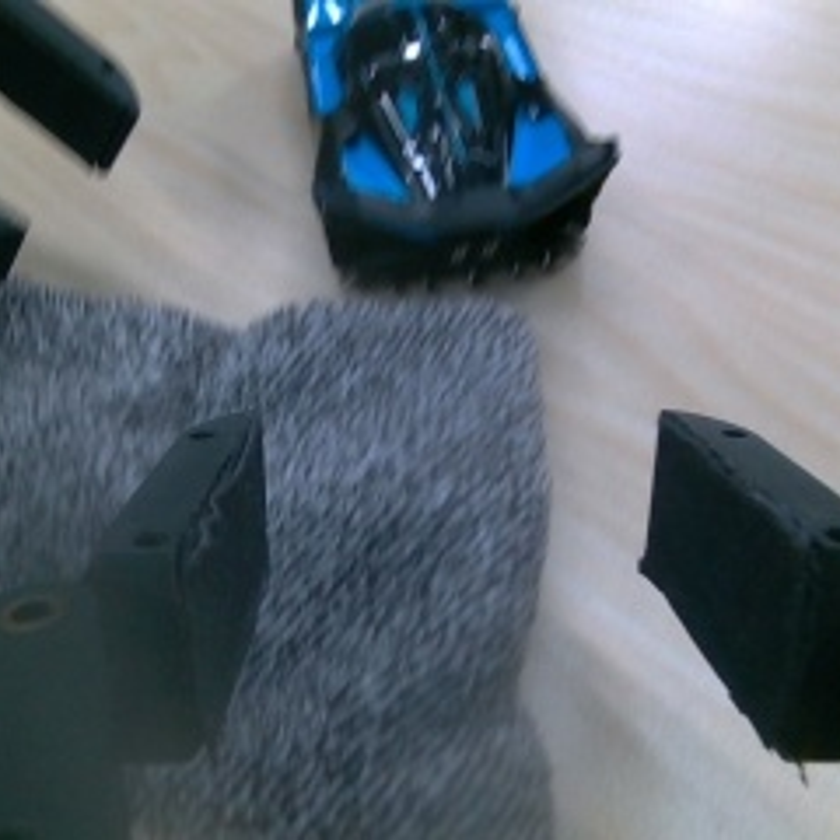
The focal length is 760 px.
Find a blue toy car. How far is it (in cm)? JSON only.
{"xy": [460, 169], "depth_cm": 17.5}
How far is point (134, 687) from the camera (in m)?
0.067
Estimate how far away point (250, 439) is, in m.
0.091
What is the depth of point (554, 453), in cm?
16.2
